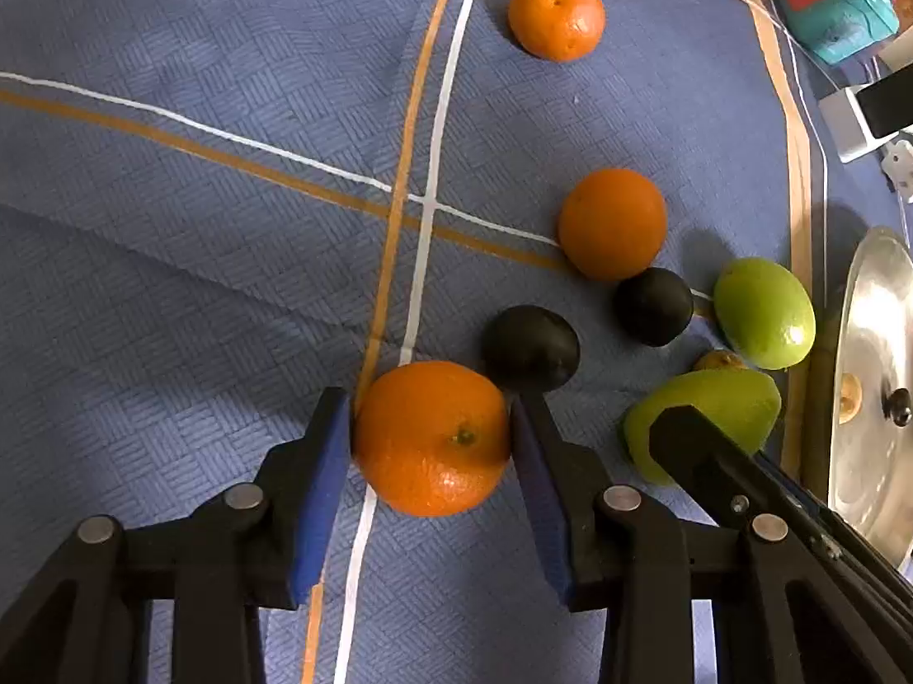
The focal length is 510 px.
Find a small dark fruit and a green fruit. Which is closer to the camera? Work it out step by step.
Small dark fruit: pixel (529, 344), depth: about 13.2 cm
Green fruit: pixel (763, 306), depth: about 15.8 cm
Compare the depths: 13.2 < 15.8
Closer: small dark fruit
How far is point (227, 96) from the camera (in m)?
0.139
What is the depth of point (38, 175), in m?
0.115
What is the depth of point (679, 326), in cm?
15.3
